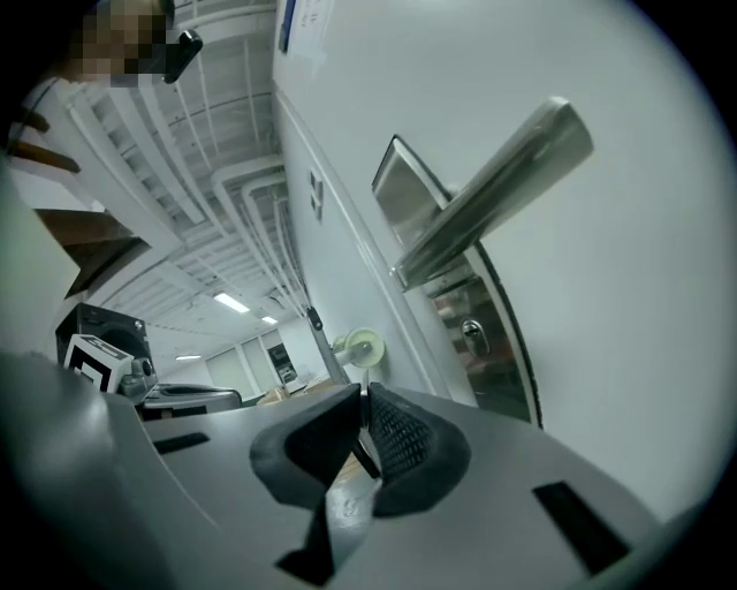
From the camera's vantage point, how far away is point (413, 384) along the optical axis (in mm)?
423

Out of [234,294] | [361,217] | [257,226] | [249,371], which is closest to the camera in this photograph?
[361,217]

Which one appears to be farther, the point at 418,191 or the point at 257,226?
the point at 257,226

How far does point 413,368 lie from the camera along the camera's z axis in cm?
38.8

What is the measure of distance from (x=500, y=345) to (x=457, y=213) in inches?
4.84

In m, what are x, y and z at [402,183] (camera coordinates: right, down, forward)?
(0.034, -0.116, 0.154)

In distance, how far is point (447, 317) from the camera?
0.173 m

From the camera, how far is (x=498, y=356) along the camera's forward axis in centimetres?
13.1

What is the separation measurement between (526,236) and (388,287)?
0.247 meters

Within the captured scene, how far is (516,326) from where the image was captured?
113 millimetres

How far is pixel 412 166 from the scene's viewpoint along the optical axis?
0.134m

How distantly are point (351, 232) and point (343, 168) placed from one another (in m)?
0.140

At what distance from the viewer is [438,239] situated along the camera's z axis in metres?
0.080

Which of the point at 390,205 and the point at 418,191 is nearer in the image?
the point at 418,191

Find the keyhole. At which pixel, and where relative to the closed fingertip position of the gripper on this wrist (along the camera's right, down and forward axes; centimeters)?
(472, 333), offset (10.6, -2.1, 4.3)

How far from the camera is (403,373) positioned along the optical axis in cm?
46.5

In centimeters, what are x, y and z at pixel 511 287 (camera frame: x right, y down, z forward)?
(10.7, -0.9, 10.9)

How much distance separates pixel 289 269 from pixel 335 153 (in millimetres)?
2593
